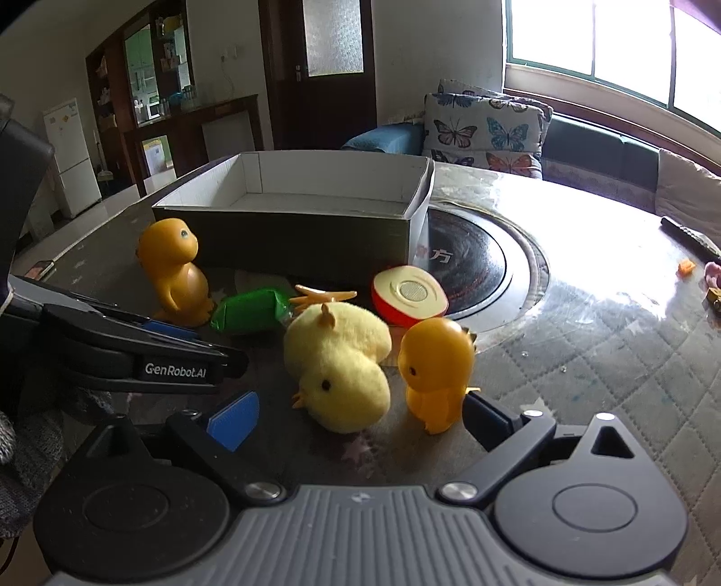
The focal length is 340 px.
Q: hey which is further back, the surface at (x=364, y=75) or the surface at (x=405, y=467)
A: surface at (x=364, y=75)
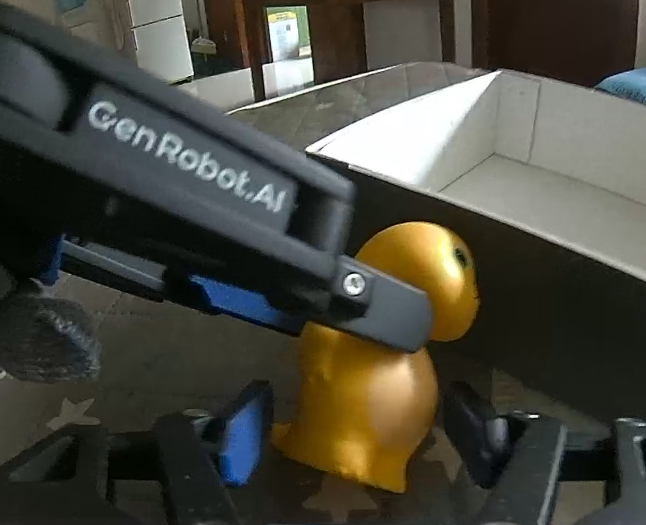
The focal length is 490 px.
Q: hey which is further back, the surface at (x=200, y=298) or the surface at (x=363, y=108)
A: surface at (x=363, y=108)
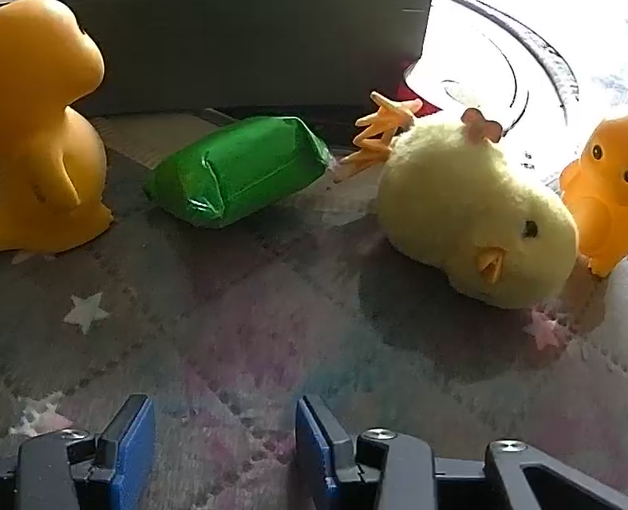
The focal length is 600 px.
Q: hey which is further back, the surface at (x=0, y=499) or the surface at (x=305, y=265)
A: surface at (x=305, y=265)
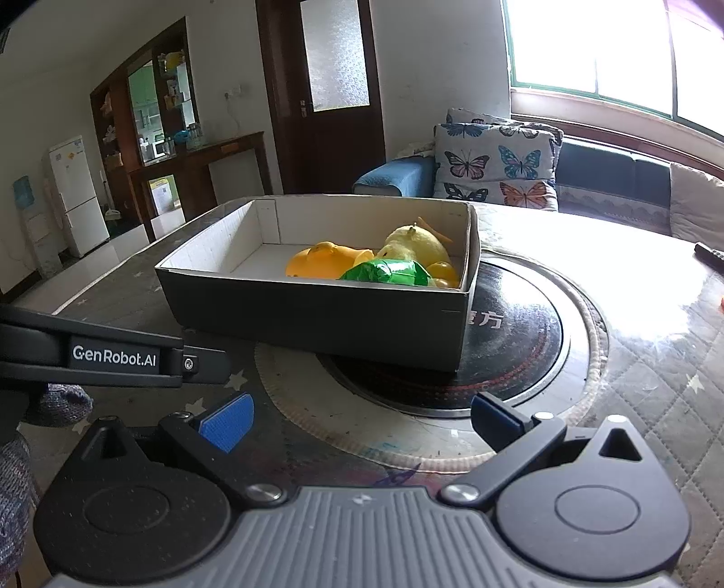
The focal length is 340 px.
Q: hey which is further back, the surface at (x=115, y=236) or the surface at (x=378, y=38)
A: surface at (x=115, y=236)
